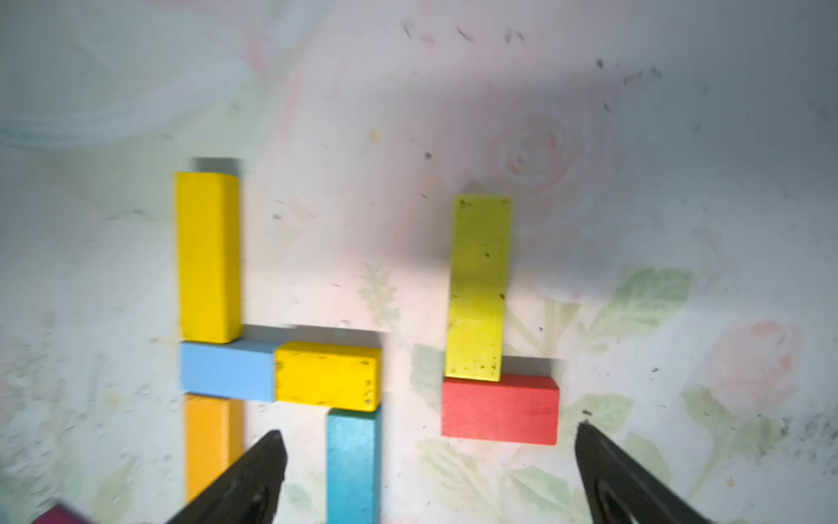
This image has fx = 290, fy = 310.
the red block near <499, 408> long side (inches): 2.3
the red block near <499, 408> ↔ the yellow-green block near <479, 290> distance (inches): 2.3
